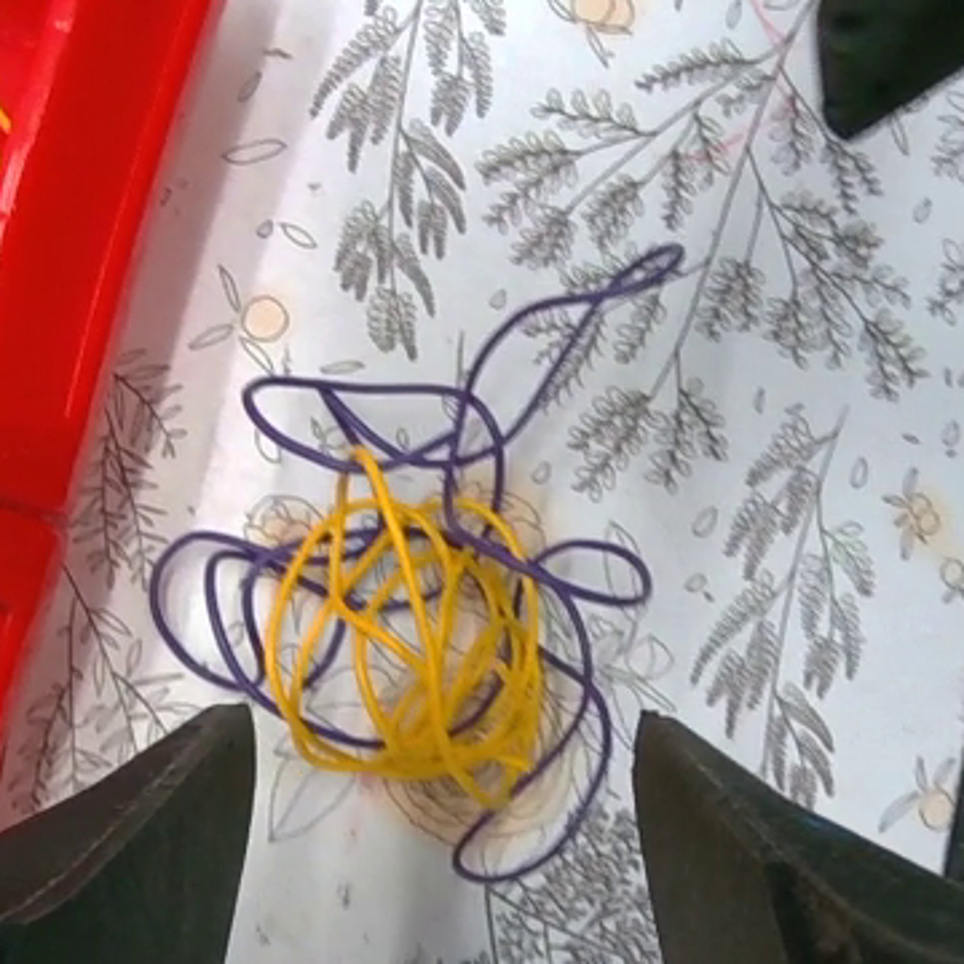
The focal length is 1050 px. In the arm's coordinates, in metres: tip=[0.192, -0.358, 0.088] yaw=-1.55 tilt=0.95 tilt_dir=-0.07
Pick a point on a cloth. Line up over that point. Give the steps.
Cloth: pixel (429, 143)
Where the gripper would land: (407, 720)
Error right in the image: about 0.003 m
Error up in the image: about 0.120 m
Image right, in the arm's axes = (cos(yaw), sin(yaw)) = (cos(-1.55), sin(-1.55)) = (0.021, -1.000)
Image up, in the arm's axes = (-sin(yaw), cos(yaw)) = (1.000, 0.021)
Move = error right * image right + error up * image up = 0.003 * (0.021, -1.000) + 0.120 * (1.000, 0.021) = (0.120, 0.000) m
New position = tip + move = (0.192, -0.358) + (0.120, 0.000) = (0.312, -0.358) m
Distance to move = sqrt(0.120^2 + 0.000^2) = 0.120 m
Lined up already (within 0.02 m)? 0.120 >= 0.02, so no
